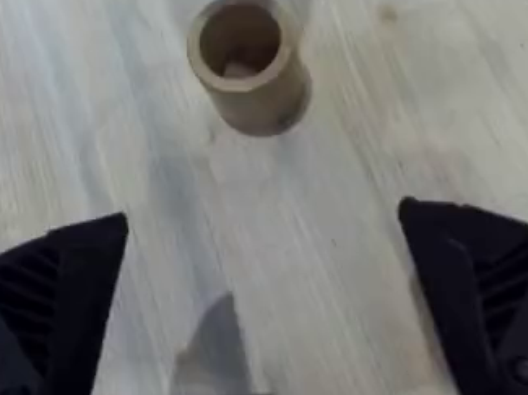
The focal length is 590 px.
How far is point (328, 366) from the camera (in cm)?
31.2
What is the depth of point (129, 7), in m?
0.395
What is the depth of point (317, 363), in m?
0.313
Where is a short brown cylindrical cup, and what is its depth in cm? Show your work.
Position in the image: (242, 47)
Edges: (213, 1), (291, 124)
Size in the image = sqrt((291 - 213)**2 + (124 - 1)**2) = 146 px
Physical size ~ 8.3 cm
Distance from the camera = focal length * physical size / size in the image = 590 * 8.3 / 146 = 33.5 cm
